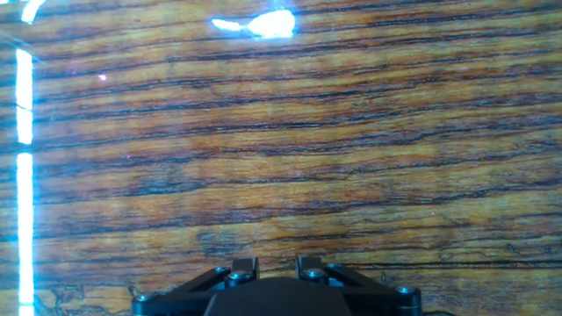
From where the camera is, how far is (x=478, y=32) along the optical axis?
0.962 feet

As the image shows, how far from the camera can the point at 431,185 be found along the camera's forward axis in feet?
0.962

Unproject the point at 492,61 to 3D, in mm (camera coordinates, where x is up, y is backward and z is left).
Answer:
(69, -293, -153)

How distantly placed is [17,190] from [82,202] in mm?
52

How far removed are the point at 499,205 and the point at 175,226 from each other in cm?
24.0

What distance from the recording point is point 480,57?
29.3 centimetres

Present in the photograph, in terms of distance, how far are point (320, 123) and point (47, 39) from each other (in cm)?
21.7

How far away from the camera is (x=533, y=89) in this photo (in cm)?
29.2

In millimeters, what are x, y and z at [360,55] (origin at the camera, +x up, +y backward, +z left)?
(74, -296, -57)

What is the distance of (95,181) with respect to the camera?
30.1 cm

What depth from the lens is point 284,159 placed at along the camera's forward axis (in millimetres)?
297

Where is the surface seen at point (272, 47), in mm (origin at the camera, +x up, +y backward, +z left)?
(80, -298, 8)

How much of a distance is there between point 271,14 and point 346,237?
0.577 ft

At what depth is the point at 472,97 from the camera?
0.961 ft

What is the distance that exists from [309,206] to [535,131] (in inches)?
6.85

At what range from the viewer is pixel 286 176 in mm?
297

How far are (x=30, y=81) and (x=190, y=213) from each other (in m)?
0.158

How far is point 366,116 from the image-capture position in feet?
0.970
